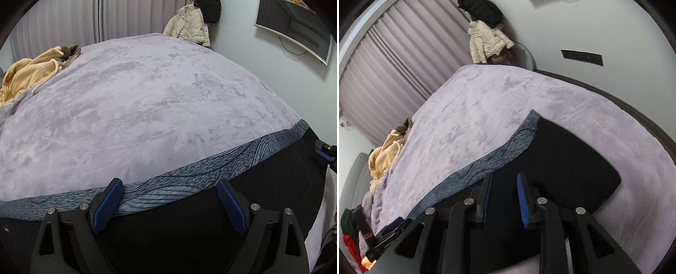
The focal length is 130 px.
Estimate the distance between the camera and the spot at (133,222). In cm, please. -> 9.0
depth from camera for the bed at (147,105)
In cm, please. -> 20.3
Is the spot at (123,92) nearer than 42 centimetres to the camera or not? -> Yes.
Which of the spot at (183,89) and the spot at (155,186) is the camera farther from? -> spot at (183,89)
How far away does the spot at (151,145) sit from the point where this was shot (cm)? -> 15.8
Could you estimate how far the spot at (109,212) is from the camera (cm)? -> 7.6
